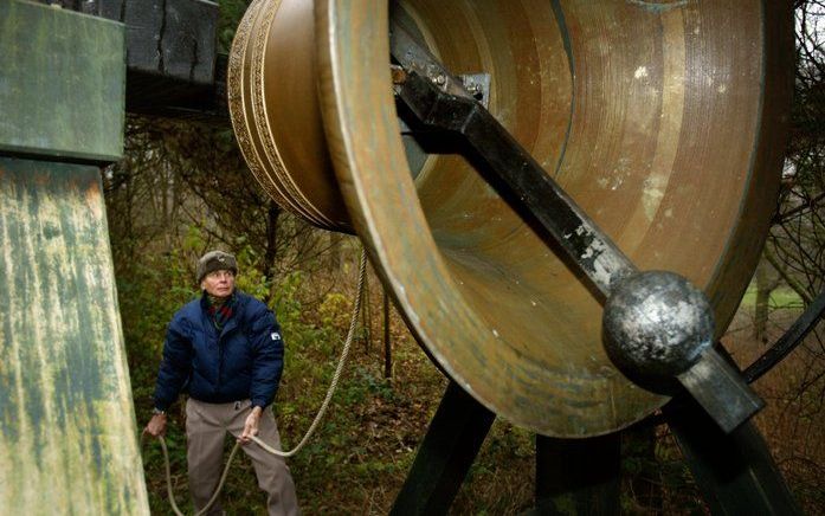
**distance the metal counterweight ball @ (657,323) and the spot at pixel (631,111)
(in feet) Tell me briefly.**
Best guess: 2.8 ft.

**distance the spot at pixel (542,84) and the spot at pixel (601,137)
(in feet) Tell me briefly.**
Best guess: 0.9 ft.

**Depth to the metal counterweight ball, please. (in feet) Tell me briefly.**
Around 9.1 ft.

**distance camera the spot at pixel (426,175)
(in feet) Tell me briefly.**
11.9 ft from the camera.

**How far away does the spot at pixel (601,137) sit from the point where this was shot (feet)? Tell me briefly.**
It's about 11.1 ft away.

